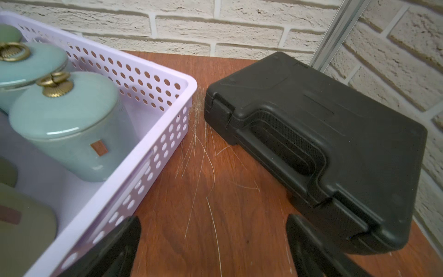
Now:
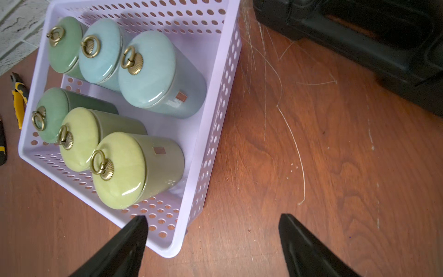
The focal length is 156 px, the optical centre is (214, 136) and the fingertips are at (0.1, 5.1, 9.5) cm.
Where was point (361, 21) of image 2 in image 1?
[275, 148]
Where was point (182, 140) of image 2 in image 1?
[66, 210]
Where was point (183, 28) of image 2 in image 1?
[138, 96]
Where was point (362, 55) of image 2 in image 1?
[277, 170]
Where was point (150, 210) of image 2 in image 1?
out of view
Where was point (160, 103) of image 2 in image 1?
[63, 144]
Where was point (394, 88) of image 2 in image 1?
[299, 207]
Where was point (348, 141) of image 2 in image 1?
[269, 257]
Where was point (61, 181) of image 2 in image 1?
out of view
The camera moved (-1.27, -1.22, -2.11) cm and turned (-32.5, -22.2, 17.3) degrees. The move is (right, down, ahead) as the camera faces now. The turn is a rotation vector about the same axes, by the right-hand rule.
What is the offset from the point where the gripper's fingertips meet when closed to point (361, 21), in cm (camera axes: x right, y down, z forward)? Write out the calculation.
Same point in image 1: (275, 148)
Lens distortion: small, but non-square pixels can throw off triangulation
Depth by eye ≈ 15.7 cm
Right of the camera ≈ 15.0 cm
Down from the camera ≈ -10.9 cm
Offset = (right, down, depth) - fingertips = (15.0, -10.9, 15.7) - (0.1, 5.1, 9.5) = (14.9, -16.0, 6.2) cm
Between the fingers? no
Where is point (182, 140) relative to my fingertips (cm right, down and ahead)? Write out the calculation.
Same point in image 1: (66, 210)
Lens distortion: small, but non-square pixels can throw off triangulation
Depth by eye ≈ 23.4 cm
Right of the camera = (x - centre x) × depth / focal length = (182 - 214) × 23.4 / 156 = -4.8 cm
Down from the camera = (y - centre y) × depth / focal length = (140 - 136) × 23.4 / 156 = 0.6 cm
Offset = (right, down, depth) - fingertips = (-4.8, 0.6, 23.4) - (0.1, 5.1, 9.5) = (-4.9, -4.5, 13.9) cm
Between the fingers? no
